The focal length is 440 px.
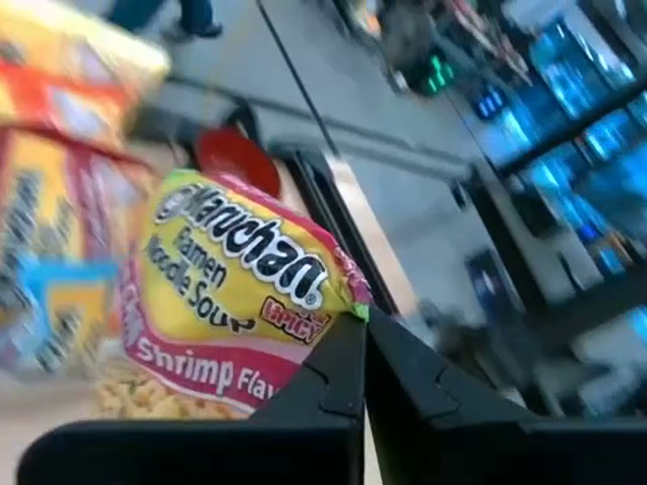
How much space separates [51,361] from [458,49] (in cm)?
503.1

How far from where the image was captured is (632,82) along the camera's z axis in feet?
2.668

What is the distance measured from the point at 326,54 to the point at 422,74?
148.2 cm

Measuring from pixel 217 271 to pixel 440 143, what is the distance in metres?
4.522

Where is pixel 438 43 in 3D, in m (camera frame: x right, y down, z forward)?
(1.162, -2.011, 4.439)

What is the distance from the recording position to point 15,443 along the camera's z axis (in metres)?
0.270

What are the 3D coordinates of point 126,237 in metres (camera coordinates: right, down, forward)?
(-0.143, -0.003, 0.313)

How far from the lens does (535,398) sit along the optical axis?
2.500 ft

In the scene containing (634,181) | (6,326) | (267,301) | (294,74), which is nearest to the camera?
(267,301)

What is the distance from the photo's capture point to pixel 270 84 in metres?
2.607

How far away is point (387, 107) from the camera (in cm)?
384.7

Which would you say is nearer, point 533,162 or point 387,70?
point 533,162

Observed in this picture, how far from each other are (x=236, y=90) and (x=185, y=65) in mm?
291

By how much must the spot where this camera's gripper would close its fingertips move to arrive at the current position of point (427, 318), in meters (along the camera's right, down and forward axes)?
(0.153, 0.098, 0.570)

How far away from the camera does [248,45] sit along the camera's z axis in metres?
2.666

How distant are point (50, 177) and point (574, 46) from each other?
211.26 inches

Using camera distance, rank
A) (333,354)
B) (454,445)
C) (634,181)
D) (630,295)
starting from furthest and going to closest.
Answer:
(634,181)
(630,295)
(333,354)
(454,445)

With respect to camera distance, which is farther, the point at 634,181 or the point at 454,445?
the point at 634,181

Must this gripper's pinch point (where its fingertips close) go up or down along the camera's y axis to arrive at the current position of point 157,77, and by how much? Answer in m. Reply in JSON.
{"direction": "up", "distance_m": 0.152}

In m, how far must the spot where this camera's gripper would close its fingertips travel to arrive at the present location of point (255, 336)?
0.026

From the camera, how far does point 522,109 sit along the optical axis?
4788 millimetres

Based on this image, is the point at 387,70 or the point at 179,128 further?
the point at 387,70

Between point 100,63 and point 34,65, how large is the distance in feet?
0.149

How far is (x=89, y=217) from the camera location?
292mm

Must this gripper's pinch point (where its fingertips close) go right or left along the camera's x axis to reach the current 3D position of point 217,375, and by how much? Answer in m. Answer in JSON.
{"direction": "left", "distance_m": 0.036}

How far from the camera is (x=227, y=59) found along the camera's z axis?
2396 millimetres

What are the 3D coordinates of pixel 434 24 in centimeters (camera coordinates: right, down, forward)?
(108.7, -213.6, 430.2)
